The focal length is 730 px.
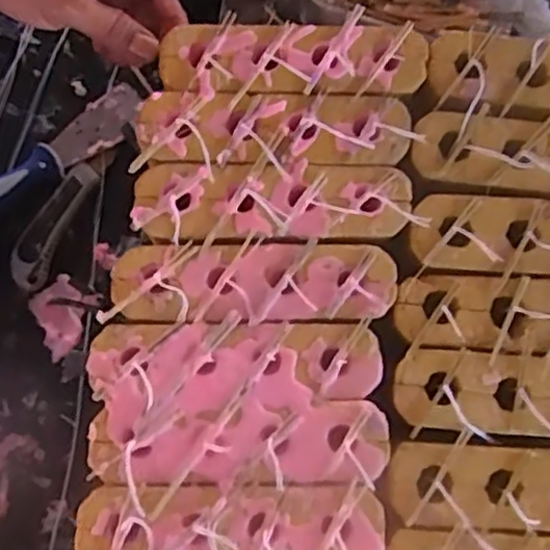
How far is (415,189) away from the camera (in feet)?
1.417

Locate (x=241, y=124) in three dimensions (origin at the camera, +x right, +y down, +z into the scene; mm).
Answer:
(-20, -90, 431)

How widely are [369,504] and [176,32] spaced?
299mm

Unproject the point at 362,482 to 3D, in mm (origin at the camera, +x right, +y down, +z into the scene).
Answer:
(48, 113, 400)

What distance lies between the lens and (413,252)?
0.426 metres

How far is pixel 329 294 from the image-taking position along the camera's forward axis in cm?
42.0

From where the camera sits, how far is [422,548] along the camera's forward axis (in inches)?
15.70

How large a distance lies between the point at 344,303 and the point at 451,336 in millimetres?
64

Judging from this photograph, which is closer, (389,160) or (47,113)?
(389,160)

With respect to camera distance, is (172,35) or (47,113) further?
(47,113)

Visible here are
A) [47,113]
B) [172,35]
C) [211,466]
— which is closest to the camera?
[211,466]

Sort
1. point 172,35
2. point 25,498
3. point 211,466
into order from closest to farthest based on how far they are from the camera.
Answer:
point 211,466 < point 172,35 < point 25,498

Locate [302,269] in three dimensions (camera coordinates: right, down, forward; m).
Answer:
(0.016, -0.003, 0.424)

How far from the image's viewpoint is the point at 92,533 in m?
0.394

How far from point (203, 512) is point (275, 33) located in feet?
0.925

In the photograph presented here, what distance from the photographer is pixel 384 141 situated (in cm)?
43.3

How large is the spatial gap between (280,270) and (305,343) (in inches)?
1.78

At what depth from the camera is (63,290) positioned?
623 mm

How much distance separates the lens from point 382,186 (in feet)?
1.410

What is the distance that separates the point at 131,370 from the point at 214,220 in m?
0.098

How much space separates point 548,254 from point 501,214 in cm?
3.5

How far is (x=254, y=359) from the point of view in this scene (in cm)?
41.4
